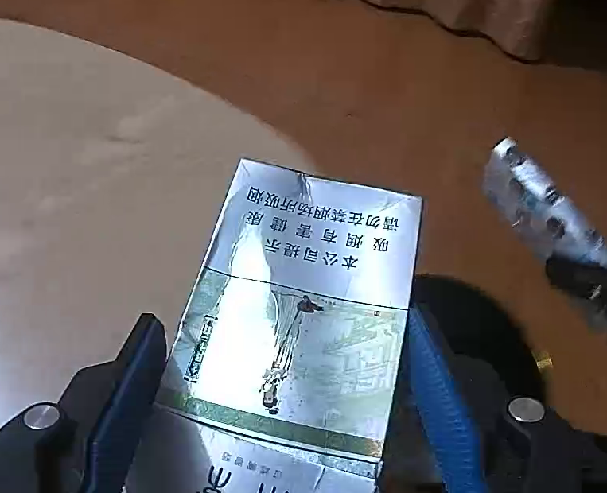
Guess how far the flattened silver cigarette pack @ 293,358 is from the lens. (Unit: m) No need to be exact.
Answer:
0.11
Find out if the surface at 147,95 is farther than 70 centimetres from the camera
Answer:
No
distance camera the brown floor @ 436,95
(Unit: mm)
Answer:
1254
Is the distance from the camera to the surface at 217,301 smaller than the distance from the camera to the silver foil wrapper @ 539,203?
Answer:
Yes
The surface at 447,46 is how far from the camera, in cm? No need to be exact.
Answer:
148
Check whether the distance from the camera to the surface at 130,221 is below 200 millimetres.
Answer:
No
